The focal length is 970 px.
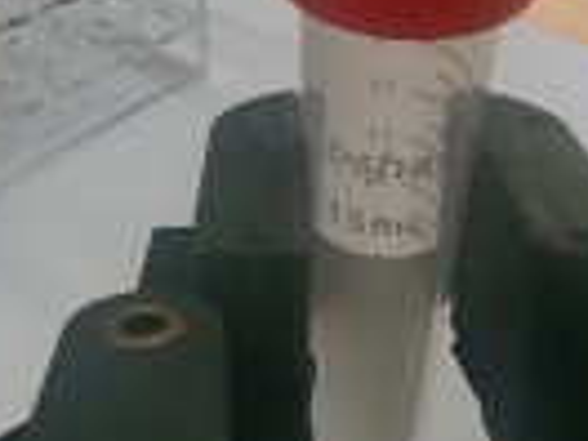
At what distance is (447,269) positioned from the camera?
9.5cm

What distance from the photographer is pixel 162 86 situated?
43.6cm

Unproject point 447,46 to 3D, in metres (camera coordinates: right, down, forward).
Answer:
(0.011, -0.013, 0.071)

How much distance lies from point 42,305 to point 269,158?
259 millimetres

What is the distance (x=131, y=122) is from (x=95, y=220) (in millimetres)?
65

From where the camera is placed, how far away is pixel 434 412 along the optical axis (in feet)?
0.99

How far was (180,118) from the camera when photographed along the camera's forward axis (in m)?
0.42

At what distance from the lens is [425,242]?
0.09 m

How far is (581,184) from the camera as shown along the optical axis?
0.278 feet

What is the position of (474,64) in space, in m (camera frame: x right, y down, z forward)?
(0.014, -0.012, 0.075)

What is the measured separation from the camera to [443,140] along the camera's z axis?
8.0 cm

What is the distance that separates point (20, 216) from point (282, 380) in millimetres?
307

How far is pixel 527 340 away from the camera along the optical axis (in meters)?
0.08

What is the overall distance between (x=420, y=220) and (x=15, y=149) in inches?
12.51

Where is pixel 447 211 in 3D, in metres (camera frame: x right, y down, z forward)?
(0.014, -0.001, 0.088)

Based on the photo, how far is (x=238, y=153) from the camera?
91mm
